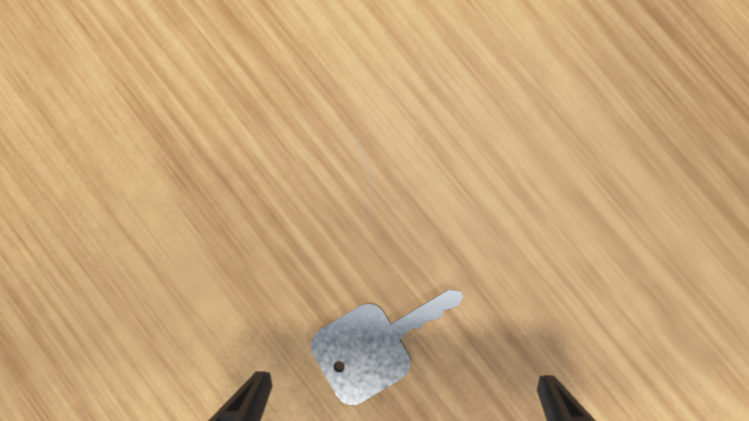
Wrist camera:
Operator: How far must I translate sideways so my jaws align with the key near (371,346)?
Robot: 0.4 in to the left
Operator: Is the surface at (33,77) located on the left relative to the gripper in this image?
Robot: Yes
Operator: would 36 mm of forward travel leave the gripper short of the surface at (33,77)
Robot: Yes
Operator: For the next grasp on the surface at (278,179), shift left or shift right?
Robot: Left
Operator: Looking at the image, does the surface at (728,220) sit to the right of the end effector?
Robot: Yes
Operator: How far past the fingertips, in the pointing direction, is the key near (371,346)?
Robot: 1.3 in
